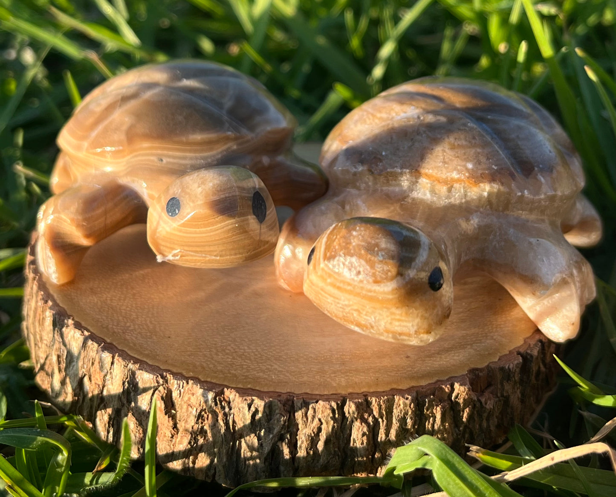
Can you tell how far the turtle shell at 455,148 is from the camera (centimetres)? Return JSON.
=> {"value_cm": 18.0}
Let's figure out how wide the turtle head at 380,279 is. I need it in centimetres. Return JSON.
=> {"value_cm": 2.6}
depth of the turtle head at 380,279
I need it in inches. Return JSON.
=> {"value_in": 6.5}
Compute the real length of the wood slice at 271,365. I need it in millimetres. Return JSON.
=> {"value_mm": 94}
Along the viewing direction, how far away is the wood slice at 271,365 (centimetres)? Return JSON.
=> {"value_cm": 17.4}
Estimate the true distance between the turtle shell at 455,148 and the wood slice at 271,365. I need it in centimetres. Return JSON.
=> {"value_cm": 5.2}
